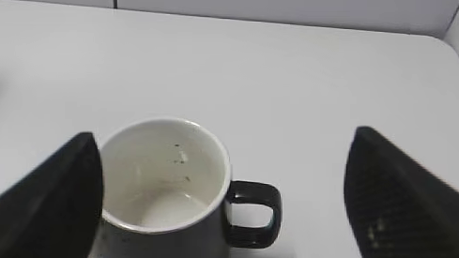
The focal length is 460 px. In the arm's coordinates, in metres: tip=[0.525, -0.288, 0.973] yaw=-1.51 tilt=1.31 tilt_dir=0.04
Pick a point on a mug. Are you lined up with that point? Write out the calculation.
Mug: at (163, 210)
Where the gripper would land if it went straight down: below the image
Offset right in the image ~ -0.033 m
Offset up in the image ~ 0.116 m
Image right, in the arm's axes = (cos(yaw), sin(yaw)) = (cos(-1.51), sin(-1.51)) = (0.061, -0.998)
Image up, in the arm's axes = (-sin(yaw), cos(yaw)) = (0.998, 0.061)
Move = offset right * image right + offset up * image up = -0.033 * (0.061, -0.998) + 0.116 * (0.998, 0.061) = (0.114, 0.040) m
Goal = tip + move = (0.525, -0.288) + (0.114, 0.040) = (0.639, -0.248) m
Length of the move = sqrt(0.114**2 + 0.040**2) = 0.121 m
Lined up (within 0.02 m)? 0.121 >= 0.02, so no
